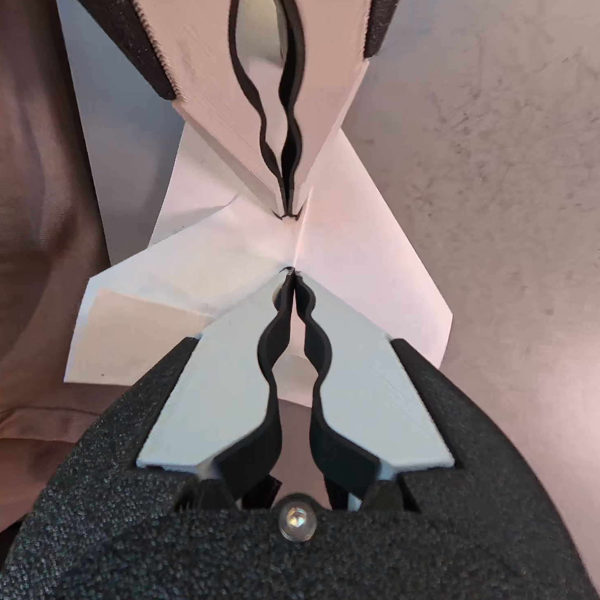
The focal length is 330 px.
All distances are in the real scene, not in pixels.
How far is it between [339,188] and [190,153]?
70mm

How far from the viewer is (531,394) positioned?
0.512 feet

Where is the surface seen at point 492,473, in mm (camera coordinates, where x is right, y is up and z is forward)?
(37, -33, 62)

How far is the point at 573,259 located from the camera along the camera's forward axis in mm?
151

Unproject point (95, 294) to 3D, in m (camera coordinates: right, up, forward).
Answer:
(-0.068, 0.001, 0.109)

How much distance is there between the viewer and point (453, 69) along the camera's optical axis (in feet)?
0.482

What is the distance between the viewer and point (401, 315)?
157mm

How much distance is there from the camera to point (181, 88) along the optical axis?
94 millimetres

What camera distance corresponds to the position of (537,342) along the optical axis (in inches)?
6.07

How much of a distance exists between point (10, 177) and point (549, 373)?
279 mm

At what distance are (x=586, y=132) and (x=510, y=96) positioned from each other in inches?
1.43

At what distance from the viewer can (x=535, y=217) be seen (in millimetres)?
150

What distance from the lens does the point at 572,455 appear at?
0.515ft

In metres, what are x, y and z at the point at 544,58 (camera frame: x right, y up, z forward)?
(0.104, 0.102, 0.145)

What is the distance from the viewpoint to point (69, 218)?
179 mm

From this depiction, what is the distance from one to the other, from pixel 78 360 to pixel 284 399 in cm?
9.0

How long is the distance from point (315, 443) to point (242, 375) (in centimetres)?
2.4
